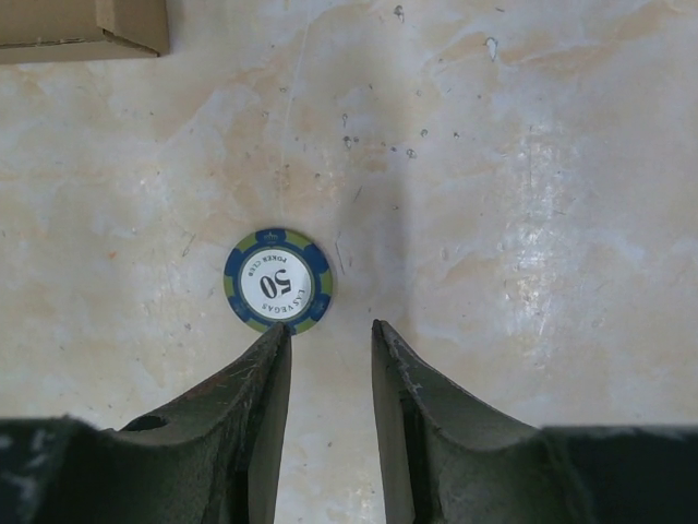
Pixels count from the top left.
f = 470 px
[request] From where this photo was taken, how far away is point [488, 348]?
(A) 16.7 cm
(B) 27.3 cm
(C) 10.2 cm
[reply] A
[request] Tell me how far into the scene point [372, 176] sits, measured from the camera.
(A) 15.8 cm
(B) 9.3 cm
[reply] A
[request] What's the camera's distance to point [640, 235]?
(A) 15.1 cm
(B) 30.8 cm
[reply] A
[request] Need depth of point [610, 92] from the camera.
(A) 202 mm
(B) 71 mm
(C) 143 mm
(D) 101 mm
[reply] C
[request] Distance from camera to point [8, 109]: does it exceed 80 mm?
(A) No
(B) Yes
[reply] B
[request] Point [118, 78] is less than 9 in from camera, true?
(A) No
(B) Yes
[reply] B
